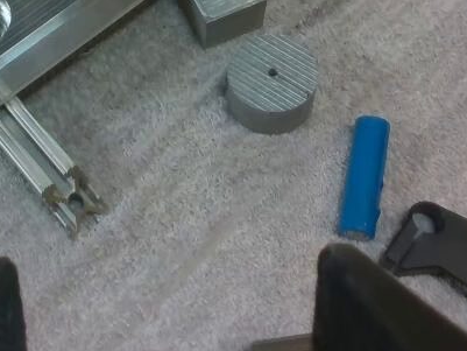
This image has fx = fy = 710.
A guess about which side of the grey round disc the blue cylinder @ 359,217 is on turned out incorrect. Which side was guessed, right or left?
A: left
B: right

A

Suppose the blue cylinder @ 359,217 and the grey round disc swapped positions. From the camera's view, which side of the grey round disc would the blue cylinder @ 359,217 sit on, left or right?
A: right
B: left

B

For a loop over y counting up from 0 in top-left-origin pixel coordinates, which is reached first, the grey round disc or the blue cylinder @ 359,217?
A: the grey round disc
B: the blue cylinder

A

